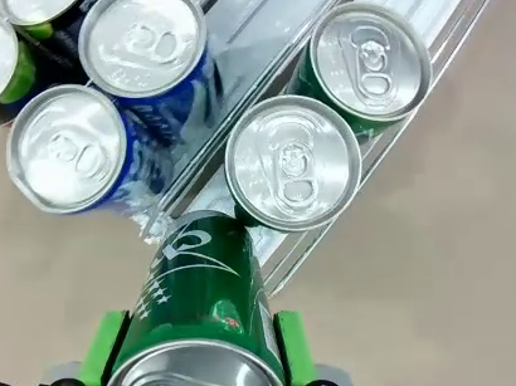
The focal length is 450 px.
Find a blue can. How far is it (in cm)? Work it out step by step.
Position in the image: (144, 53)
Endpoints: (119, 105), (202, 10)
Apparent size = √((202 − 119)² + (105 − 10)²) = 126 px
Physical size ≈ 5.1 cm
Depth = focal length × physical size ÷ apparent size = 450 × 5.1 ÷ 126 = 18.2 cm
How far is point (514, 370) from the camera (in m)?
0.28
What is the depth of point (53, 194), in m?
0.18
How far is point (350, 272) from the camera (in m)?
0.30
